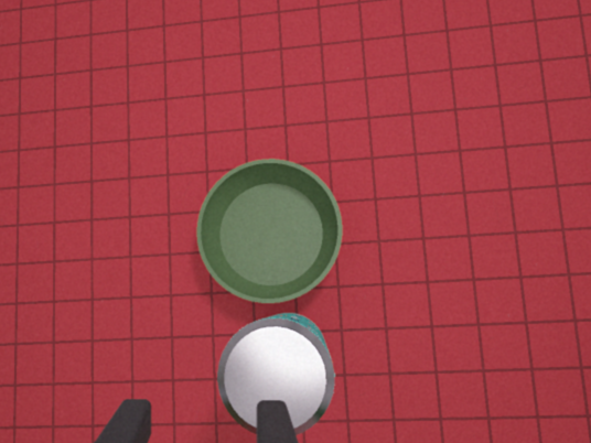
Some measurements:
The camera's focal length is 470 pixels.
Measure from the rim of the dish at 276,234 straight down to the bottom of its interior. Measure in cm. approx. 2 cm
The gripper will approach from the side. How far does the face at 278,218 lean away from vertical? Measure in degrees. approx. 90 deg
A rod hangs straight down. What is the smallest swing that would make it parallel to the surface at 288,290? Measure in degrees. approx. 27 deg
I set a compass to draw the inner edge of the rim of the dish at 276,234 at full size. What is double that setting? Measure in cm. approx. 10 cm
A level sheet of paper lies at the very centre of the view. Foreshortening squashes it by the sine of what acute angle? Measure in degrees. approx. 80 deg
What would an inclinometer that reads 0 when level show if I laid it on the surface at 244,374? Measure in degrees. approx. 0 deg
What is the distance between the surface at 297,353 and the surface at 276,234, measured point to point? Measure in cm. approx. 15 cm
